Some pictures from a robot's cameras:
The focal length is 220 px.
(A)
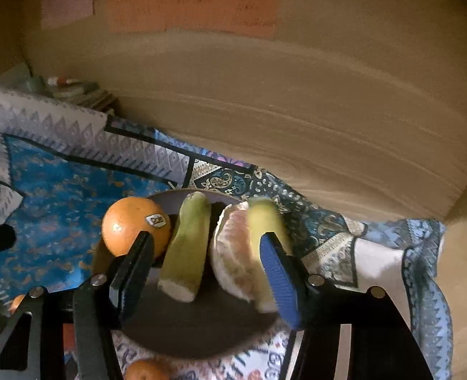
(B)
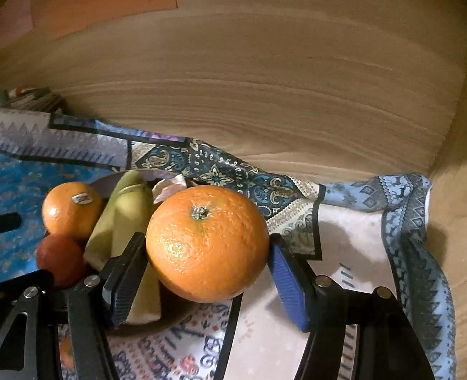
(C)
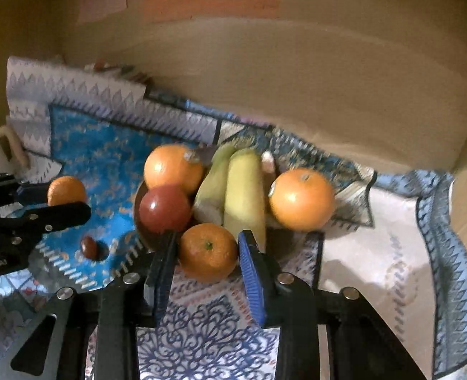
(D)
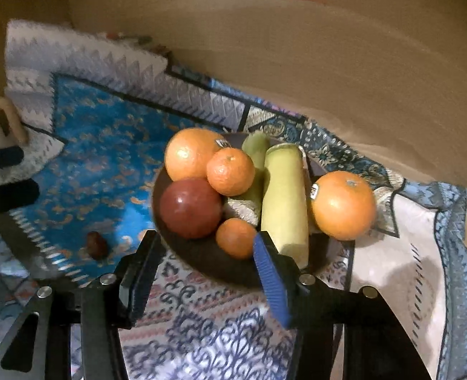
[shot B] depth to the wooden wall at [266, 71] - 0.19 meters
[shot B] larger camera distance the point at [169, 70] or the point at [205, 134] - the point at [205, 134]
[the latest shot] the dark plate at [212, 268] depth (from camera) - 0.16 meters
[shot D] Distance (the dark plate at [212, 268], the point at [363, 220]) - 0.13 meters
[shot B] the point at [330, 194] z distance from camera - 0.21 meters
